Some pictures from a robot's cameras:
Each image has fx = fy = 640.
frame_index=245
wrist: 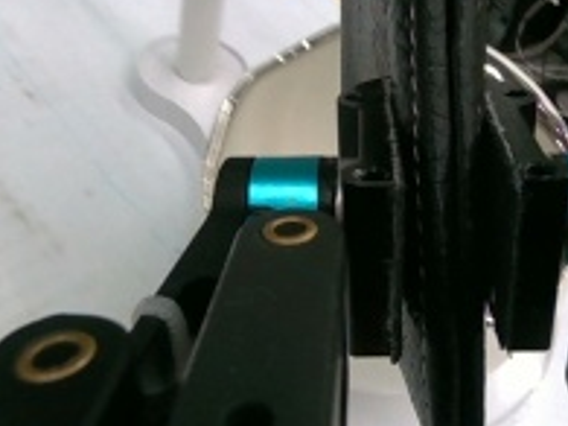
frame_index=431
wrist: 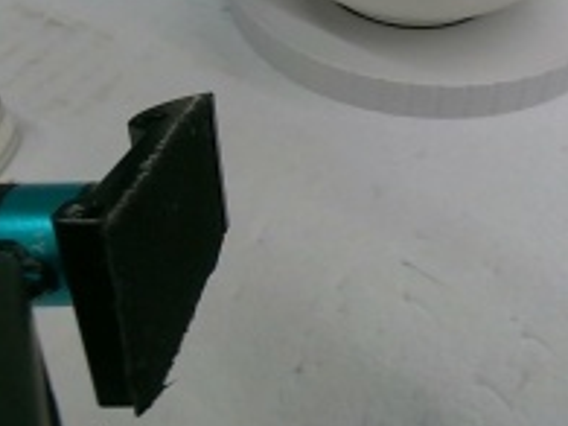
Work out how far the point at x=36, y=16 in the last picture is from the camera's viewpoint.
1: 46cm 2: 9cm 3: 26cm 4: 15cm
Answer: 3
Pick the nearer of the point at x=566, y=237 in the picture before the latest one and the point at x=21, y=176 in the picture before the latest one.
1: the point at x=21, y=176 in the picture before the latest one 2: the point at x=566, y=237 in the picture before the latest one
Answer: 2
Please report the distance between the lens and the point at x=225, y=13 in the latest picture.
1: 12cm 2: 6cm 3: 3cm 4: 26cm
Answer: 4
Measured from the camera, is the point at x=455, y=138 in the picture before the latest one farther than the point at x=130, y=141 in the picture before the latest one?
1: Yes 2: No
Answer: 2
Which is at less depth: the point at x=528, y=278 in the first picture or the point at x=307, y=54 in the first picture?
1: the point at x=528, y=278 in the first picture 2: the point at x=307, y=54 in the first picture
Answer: 1
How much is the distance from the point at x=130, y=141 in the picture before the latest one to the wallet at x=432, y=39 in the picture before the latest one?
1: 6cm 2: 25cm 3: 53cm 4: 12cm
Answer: 2
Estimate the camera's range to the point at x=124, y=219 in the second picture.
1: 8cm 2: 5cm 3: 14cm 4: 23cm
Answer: 1
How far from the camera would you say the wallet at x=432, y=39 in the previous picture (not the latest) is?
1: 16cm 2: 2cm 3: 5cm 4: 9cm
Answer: 4
